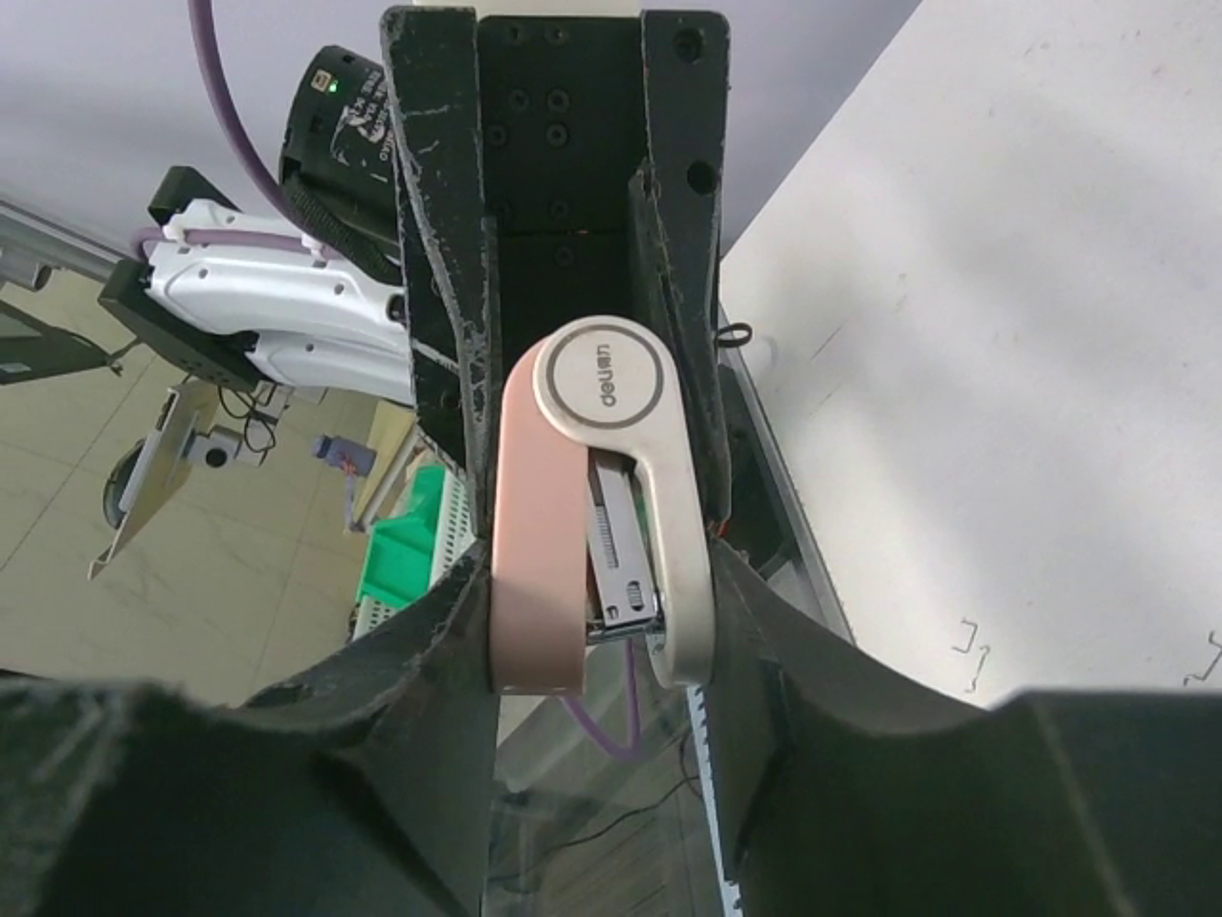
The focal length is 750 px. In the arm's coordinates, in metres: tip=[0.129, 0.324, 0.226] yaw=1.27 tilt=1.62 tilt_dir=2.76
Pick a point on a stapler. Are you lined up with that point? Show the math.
Stapler: pixel (590, 516)
Going straight down, the gripper lands at: (1175, 781)
Error right in the picture ≈ 0.018 m, after correcting for the viewing angle (in raw pixels, the point is left of the landing spot)
Error up in the picture ≈ -0.010 m, after correcting for the viewing angle (in raw pixels, the point is above the landing spot)
Picture right, in the arm's axes = (cos(yaw), sin(yaw)) = (cos(1.27), sin(1.27)) = (0.296, 0.955)
Picture up, in the arm's axes = (-sin(yaw), cos(yaw)) = (-0.955, 0.296)
Move = error right × picture right + error up × picture up = 0.018 × (0.296, 0.955) + (-0.010) × (-0.955, 0.296) = (0.015, 0.014) m
New position = tip + move = (0.129, 0.324) + (0.015, 0.014) = (0.144, 0.338) m
Length of the move = √(0.015² + 0.014²) = 0.021 m
Lined up (within 0.02 m)? 0.021 ≥ 0.02, so no
